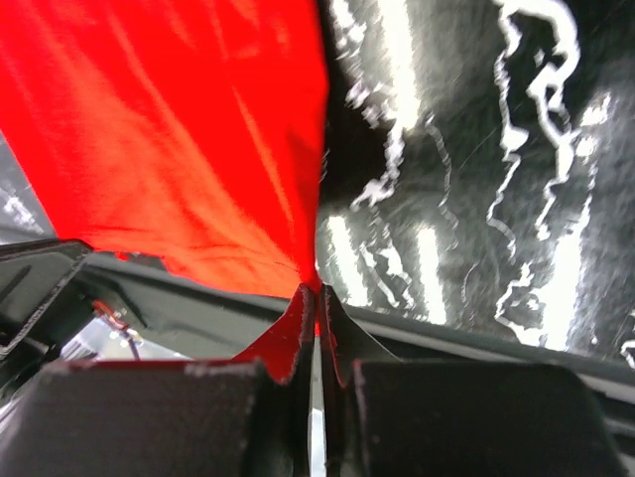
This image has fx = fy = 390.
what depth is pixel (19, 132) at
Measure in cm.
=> Approximately 23.1 cm
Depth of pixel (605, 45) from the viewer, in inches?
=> Approximately 3.8 in
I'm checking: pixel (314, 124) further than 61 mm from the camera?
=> Yep
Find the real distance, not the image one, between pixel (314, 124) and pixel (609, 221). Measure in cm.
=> Approximately 10.3 cm
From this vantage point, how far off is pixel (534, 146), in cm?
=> Approximately 11.9 cm
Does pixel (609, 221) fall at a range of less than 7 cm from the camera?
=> Nope
